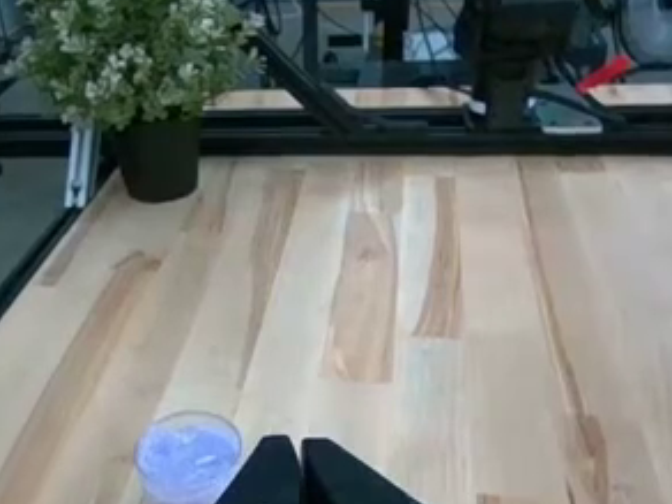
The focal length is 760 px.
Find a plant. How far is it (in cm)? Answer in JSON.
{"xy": [134, 56], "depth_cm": 53.4}
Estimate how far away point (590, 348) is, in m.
0.45
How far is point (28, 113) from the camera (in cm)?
78.5
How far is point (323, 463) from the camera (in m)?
0.10
